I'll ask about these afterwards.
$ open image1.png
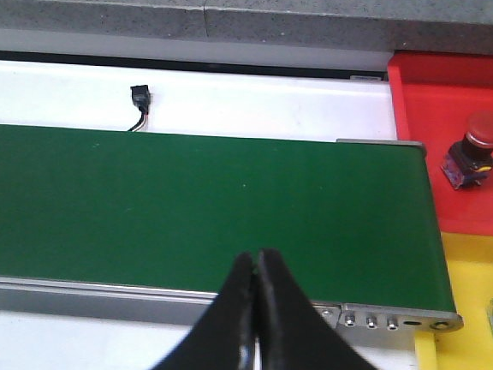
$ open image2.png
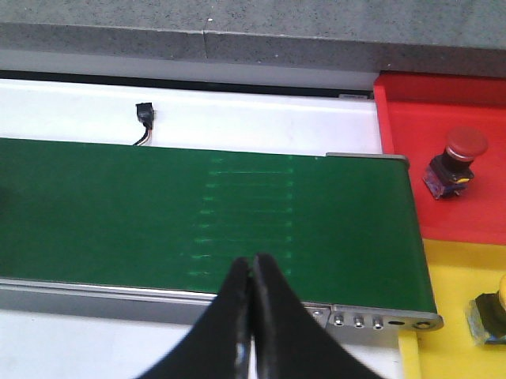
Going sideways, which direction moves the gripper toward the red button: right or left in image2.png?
right
